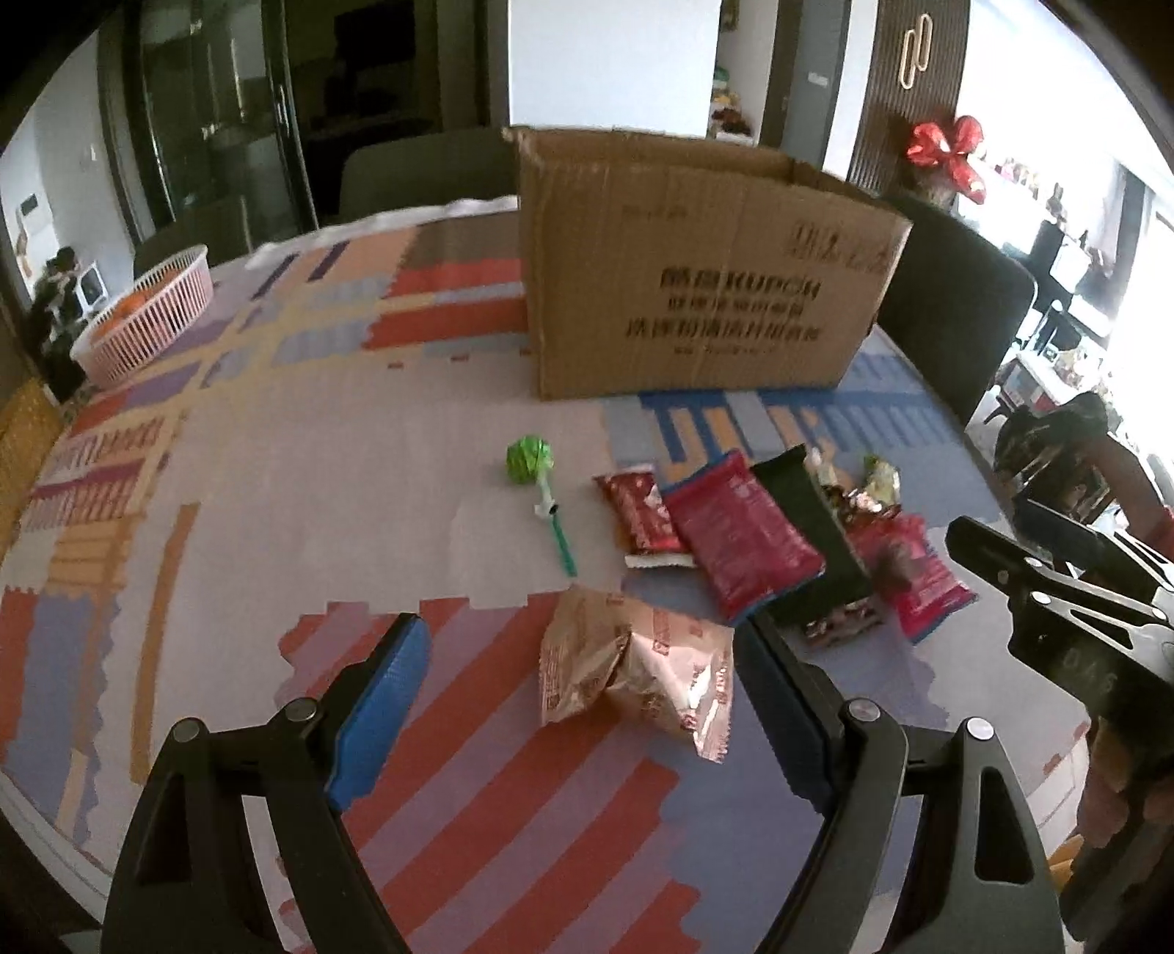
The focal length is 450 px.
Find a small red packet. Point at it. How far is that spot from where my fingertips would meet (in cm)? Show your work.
Where the fingertips would meet: at (580, 616), depth ≈ 13.1 cm
Small red packet: at (643, 515), depth ≈ 21.2 cm
Ahead = object depth - fingertip depth = 21.2 - 13.1 = 8.1 cm
Right of the fingertips ≈ 2.9 cm
Down from the fingertips ≈ -2.7 cm
Distance = sqrt(ahead^2 + right^2 + down^2) = sqrt(8.1^2 + 2.9^2 + (-2.7)^2) = 9.0 cm
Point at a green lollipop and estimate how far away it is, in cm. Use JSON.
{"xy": [537, 478], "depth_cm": 23.2}
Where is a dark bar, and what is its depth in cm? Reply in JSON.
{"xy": [808, 515], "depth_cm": 20.6}
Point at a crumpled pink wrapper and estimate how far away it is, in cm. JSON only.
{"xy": [640, 671], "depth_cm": 15.1}
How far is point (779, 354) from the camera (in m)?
0.27
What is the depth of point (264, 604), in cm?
19.4
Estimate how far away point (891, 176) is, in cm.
156.5
